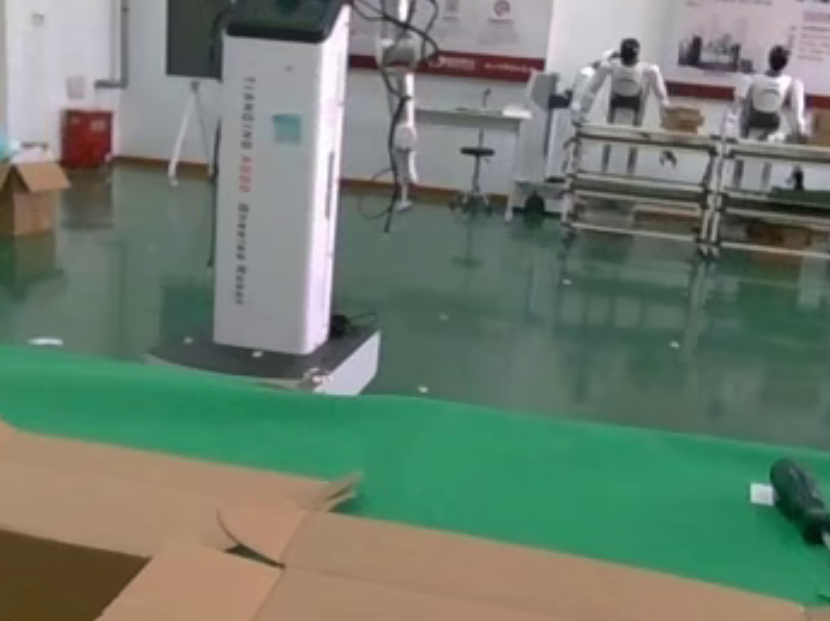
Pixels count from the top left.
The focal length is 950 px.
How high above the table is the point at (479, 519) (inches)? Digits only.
0.0
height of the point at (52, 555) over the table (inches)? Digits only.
1.5
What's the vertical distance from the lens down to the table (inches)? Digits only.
10.9
